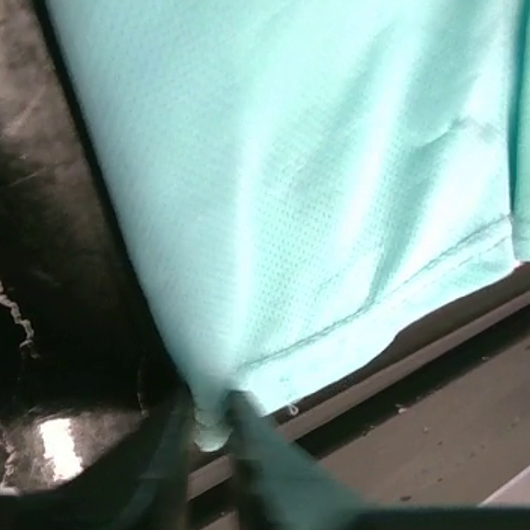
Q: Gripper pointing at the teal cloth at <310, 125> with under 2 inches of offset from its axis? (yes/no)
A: no
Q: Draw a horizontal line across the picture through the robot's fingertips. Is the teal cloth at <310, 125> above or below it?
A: above
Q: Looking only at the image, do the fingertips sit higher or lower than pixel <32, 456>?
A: higher
